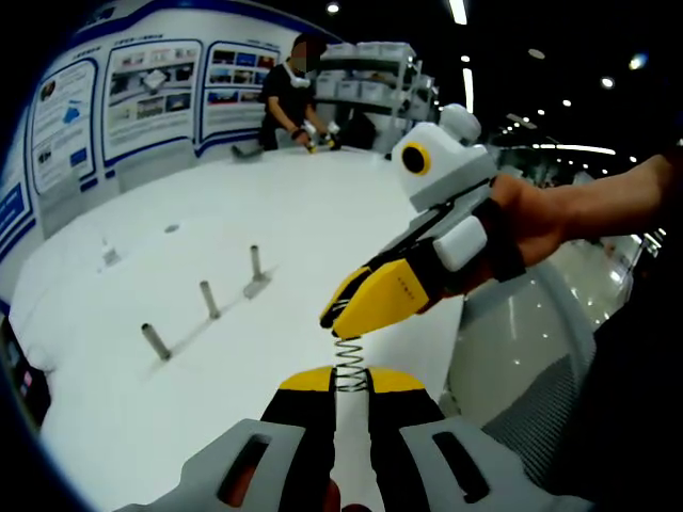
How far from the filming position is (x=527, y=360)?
0.639 feet

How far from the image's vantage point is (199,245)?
0.37m

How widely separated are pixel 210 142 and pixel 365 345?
7.914ft

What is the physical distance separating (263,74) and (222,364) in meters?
2.81

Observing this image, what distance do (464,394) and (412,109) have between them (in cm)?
346.9

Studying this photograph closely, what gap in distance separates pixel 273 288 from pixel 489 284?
0.35m

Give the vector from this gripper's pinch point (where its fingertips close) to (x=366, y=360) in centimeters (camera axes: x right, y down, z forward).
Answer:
(2.2, 5.8, 13.3)

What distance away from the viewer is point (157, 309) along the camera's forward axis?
24.0cm

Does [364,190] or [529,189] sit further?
[364,190]

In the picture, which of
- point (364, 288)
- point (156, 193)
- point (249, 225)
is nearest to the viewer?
point (364, 288)

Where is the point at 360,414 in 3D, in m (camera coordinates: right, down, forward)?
(0.015, 0.155, 0.191)

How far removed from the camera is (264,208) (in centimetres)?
53.6

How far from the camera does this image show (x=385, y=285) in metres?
0.11

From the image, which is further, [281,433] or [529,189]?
[529,189]

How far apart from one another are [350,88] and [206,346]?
2.79m

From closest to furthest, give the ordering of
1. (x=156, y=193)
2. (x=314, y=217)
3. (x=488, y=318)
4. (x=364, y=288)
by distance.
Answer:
1. (x=364, y=288)
2. (x=488, y=318)
3. (x=314, y=217)
4. (x=156, y=193)

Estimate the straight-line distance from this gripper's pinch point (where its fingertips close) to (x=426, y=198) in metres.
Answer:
0.14

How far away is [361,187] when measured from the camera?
0.78 m

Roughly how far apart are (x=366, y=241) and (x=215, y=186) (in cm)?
55.8

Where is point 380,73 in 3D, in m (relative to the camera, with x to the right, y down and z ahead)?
(0.573, -3.050, 2.697)

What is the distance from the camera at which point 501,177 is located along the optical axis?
0.14 meters

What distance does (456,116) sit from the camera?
13.3 cm

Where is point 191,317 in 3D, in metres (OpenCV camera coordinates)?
(-0.207, 0.075, 0.248)

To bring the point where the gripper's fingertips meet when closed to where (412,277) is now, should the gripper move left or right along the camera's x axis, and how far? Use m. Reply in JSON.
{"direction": "right", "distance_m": 0.029}

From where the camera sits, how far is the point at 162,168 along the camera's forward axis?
71.9 centimetres

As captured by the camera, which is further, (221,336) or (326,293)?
(326,293)

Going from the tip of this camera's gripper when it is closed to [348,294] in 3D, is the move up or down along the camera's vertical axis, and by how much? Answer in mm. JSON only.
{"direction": "up", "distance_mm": 39}
